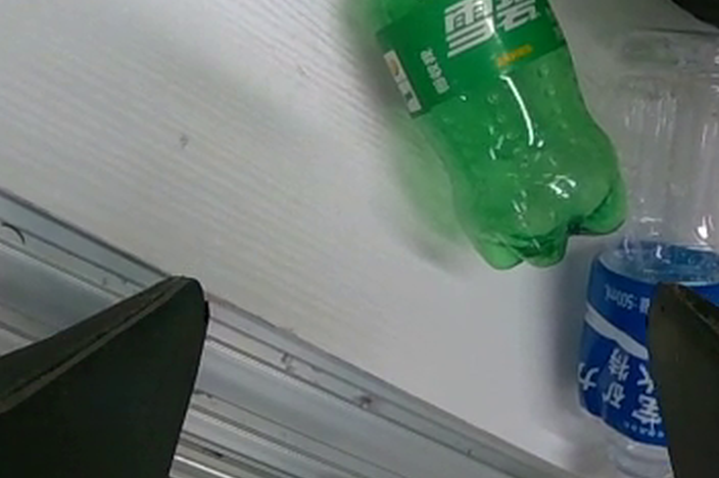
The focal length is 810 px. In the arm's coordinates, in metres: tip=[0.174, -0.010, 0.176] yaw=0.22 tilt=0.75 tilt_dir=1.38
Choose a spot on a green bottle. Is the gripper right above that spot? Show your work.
Green bottle: at (476, 88)
Spot straight below the gripper: (284, 163)
Gap right in the picture ≈ 0.055 m
Gap up in the picture ≈ 0.031 m
Picture right, in the arm's axes = (cos(yaw), sin(yaw)) = (cos(0.22), sin(0.22)) = (0.976, 0.218)
Picture up, in the arm's axes = (-sin(yaw), cos(yaw)) = (-0.218, 0.976)
Move = gap right × picture right + gap up × picture up = 0.055 × (0.976, 0.218) + 0.031 × (-0.218, 0.976) = (0.047, 0.042) m
Goal = tip + move = (0.174, -0.010) + (0.047, 0.042) = (0.221, 0.032) m
Distance to move = √(0.047² + 0.042²) = 0.063 m
Lined up (within 0.02 m)? 0.063 ≥ 0.02, so no
